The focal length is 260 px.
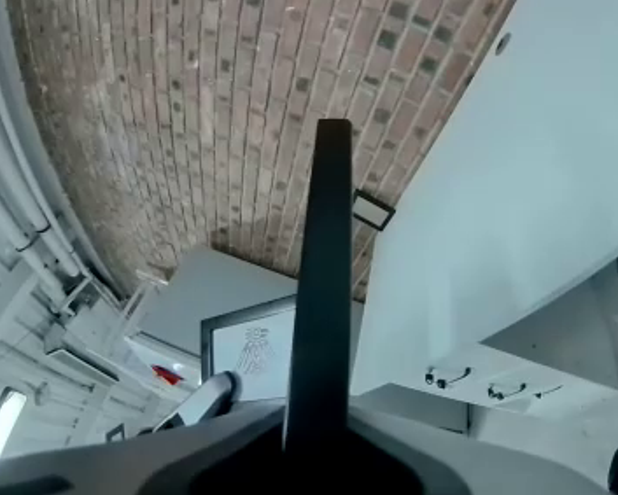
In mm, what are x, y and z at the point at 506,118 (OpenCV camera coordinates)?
(329, -229, 368)

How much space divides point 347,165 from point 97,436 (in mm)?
4846

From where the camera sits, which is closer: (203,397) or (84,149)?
(203,397)

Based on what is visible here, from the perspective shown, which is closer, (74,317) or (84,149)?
(84,149)

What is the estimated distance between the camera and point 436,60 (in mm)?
567

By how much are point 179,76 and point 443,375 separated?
3.775 feet

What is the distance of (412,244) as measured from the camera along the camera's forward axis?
62.5 centimetres

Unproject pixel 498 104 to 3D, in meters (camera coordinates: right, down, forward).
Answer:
(0.346, -0.277, 0.406)

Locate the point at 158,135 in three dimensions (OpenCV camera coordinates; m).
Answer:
(-0.588, -0.451, 0.943)

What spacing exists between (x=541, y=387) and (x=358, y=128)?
34.43 inches

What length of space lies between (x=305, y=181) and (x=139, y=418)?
5394mm

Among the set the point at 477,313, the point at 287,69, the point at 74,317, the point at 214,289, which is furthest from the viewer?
the point at 74,317

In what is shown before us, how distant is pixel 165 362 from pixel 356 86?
1176mm

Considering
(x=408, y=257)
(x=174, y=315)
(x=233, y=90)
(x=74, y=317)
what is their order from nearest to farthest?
(x=408, y=257) < (x=233, y=90) < (x=174, y=315) < (x=74, y=317)

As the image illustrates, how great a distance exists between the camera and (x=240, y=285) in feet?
3.818

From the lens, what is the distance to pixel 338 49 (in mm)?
621

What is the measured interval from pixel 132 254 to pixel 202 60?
147.7 centimetres

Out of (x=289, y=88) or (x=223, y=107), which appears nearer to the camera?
(x=289, y=88)

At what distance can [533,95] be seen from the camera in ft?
1.002

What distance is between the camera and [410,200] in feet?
2.499

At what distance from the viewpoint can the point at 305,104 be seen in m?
0.749

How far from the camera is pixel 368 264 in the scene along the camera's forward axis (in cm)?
114.9

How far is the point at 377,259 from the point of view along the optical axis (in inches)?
34.88
